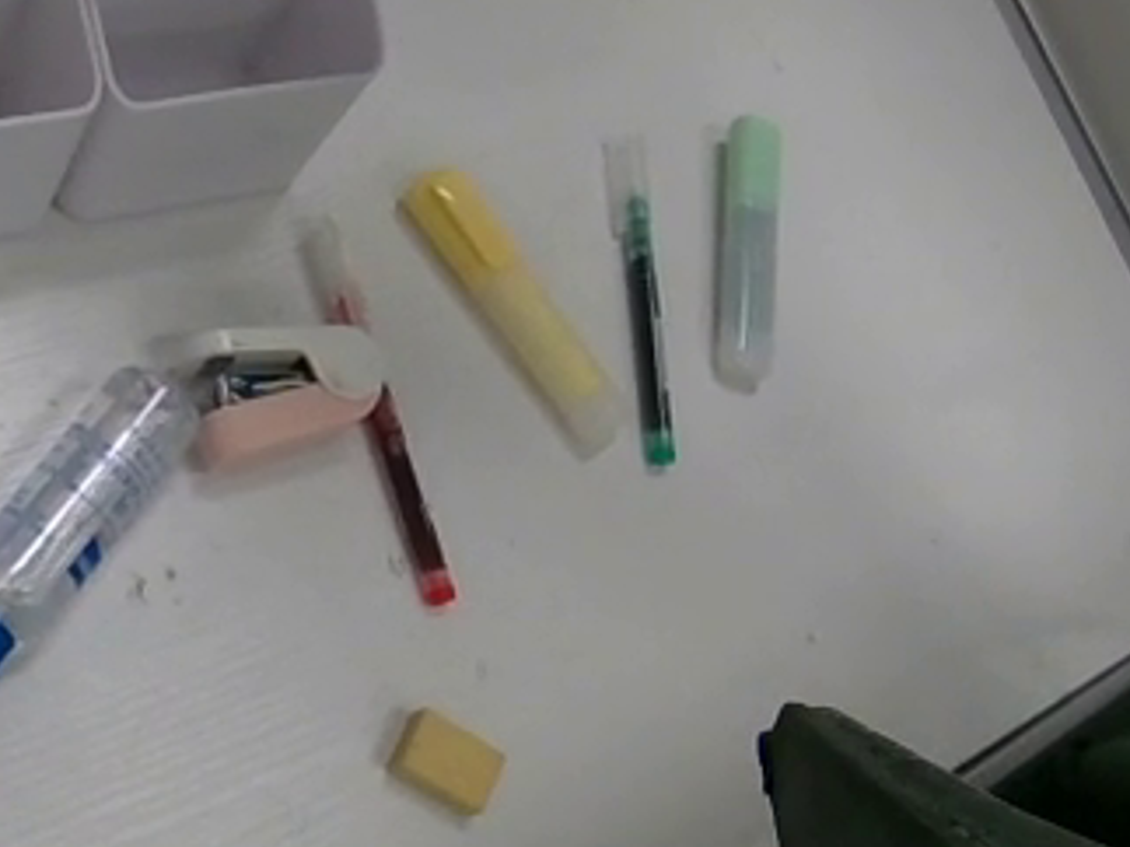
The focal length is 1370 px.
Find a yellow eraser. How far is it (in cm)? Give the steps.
Position in the image: (453, 764)
Opposite edges: (403, 737), (495, 787)
Apparent size = √((495 − 403)² + (787 − 737)²) = 105 px
Real size ≈ 3.5 cm
Distance from the camera = focal length × real size ÷ apparent size = 1370 × 3.5 ÷ 105 = 45.7 cm
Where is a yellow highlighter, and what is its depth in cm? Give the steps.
Position in the image: (446, 197)
Opposite edges: (425, 175), (611, 438)
Apparent size = √((611 − 425)² + (438 − 175)²) = 322 px
Real size ≈ 11.8 cm
Distance from the camera = focal length × real size ÷ apparent size = 1370 × 11.8 ÷ 322 = 50.2 cm
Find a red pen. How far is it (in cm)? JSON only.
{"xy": [320, 246], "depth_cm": 48.3}
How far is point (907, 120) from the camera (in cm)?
64.9
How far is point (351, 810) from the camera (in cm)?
43.3
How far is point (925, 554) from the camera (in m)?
0.576
